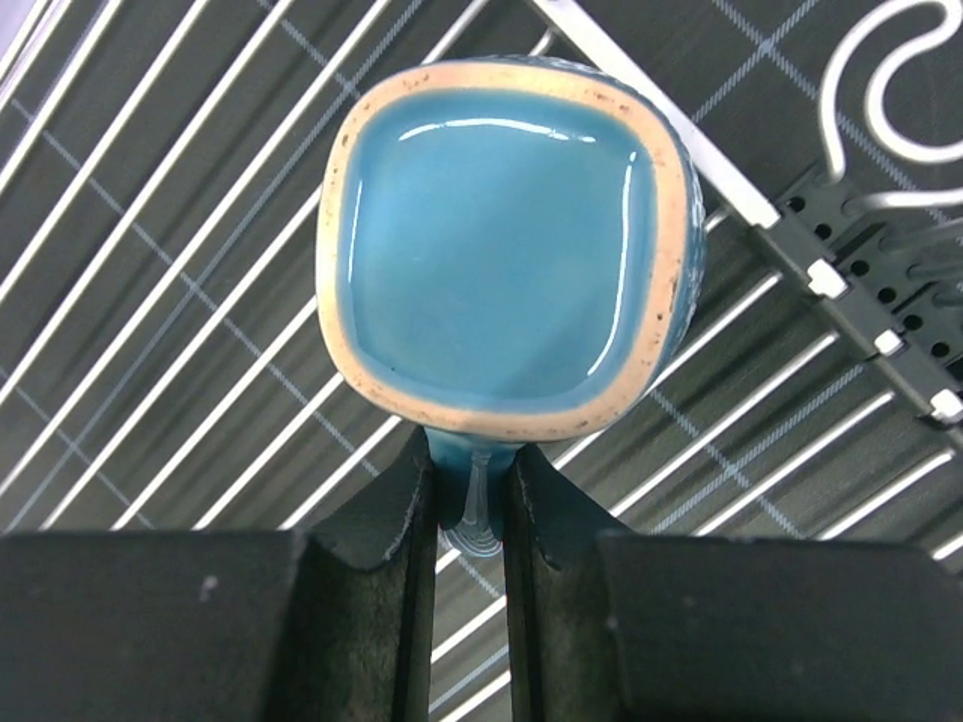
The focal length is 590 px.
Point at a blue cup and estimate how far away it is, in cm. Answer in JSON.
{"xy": [504, 250], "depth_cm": 9.1}
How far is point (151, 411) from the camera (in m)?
0.273
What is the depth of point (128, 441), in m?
0.278
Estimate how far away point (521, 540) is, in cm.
7.8
